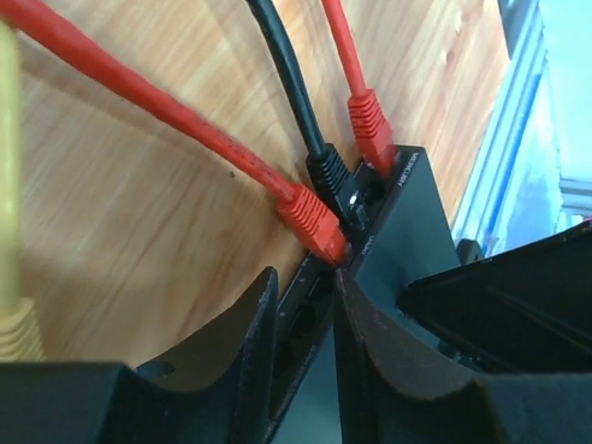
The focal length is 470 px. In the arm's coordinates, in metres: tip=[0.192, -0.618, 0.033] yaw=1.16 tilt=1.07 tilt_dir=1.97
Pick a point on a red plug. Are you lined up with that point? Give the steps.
Red plug: at (315, 223)
Where the gripper would land, going straight down: (261, 270)
Offset right in the image ≈ 0.009 m
Offset up in the image ≈ 0.017 m
Image right, in the arm's axes = (cos(yaw), sin(yaw)) = (cos(1.16), sin(1.16)) = (0.399, 0.917)
Image up, in the arm's axes = (-sin(yaw), cos(yaw)) = (-0.917, 0.399)
Move = offset right × image right + offset up × image up = 0.009 × (0.399, 0.917) + 0.017 × (-0.917, 0.399) = (-0.012, 0.015) m
Target = tip + move = (0.192, -0.618) + (-0.012, 0.015) = (0.180, -0.603) m
Length of the move = √((-0.012)² + 0.015²) = 0.019 m
Lined up (within 0.02 m)? 0.019 < 0.02, so yes
